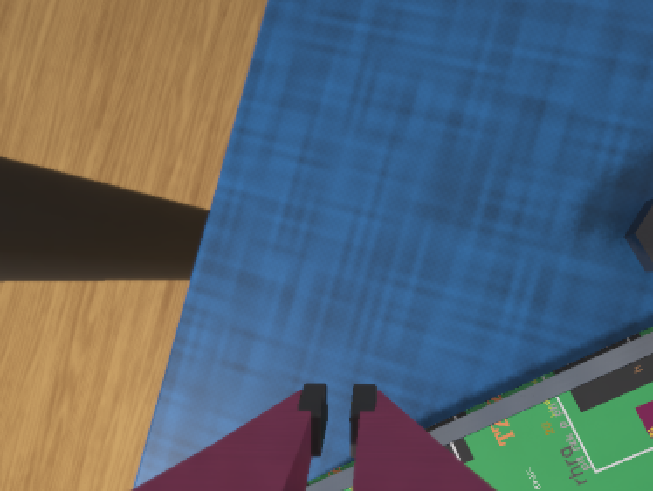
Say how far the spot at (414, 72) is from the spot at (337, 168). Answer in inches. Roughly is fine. About 2in.
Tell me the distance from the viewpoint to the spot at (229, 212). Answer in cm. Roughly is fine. About 23cm.
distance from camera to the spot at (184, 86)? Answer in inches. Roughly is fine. About 40in.
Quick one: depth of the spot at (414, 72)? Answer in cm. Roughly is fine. About 21cm.
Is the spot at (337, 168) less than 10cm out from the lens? No.
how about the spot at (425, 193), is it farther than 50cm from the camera No.
